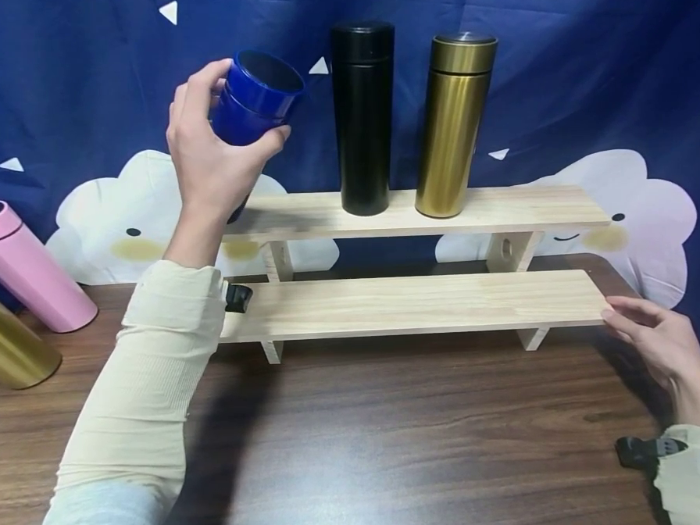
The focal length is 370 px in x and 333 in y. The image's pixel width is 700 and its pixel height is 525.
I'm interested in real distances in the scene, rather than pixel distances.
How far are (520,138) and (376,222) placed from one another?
22.1 cm

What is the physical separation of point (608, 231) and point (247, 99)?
2.093 feet

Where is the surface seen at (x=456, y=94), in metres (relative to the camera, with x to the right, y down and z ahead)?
(0.112, -0.195, 0.381)

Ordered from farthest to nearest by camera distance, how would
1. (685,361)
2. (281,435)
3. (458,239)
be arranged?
(458,239) > (281,435) > (685,361)

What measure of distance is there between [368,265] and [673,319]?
0.436 m

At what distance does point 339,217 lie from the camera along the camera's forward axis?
49.8 centimetres

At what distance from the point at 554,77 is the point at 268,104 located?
31.4 cm

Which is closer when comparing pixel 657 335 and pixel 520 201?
pixel 657 335

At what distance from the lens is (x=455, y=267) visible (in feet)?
2.304

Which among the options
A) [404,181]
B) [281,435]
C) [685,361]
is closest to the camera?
[685,361]

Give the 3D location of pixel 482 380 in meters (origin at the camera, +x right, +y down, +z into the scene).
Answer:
(0.177, 0.175, 0.491)

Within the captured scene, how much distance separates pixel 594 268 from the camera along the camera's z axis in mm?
652

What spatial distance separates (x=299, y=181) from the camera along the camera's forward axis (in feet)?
1.867

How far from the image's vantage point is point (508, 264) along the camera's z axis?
1.888 feet

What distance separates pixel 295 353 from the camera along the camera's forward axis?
1.796ft

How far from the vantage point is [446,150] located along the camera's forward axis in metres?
0.430

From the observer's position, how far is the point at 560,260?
0.685 m

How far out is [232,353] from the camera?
56.0 centimetres

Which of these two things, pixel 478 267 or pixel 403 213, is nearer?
pixel 403 213

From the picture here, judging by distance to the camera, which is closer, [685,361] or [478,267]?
[685,361]

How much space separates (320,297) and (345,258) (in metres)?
0.149

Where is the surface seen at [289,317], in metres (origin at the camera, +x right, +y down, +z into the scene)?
(-0.079, 0.080, 0.499)

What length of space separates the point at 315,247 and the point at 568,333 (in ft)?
1.387
